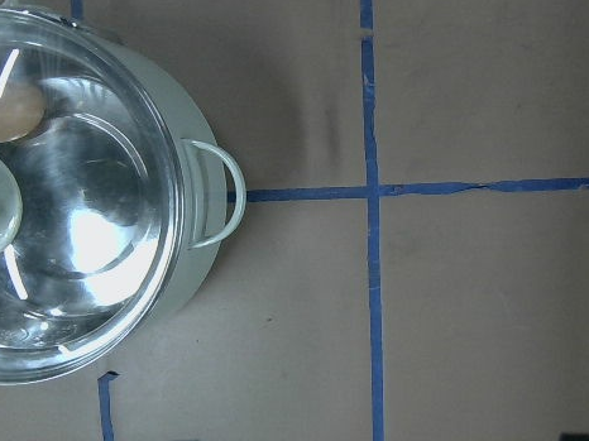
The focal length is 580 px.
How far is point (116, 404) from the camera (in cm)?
52.3
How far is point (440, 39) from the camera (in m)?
0.478
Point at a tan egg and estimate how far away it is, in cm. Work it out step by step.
Position in the image: (8, 118)
Edges: (6, 85), (6, 140)
Size in the image = 140 − 85 = 55 px
Actual size ≈ 4.0 cm
Distance = focal length × actual size / size in the image = 580 × 4.0 / 55 = 42.2 cm
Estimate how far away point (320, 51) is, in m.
0.483
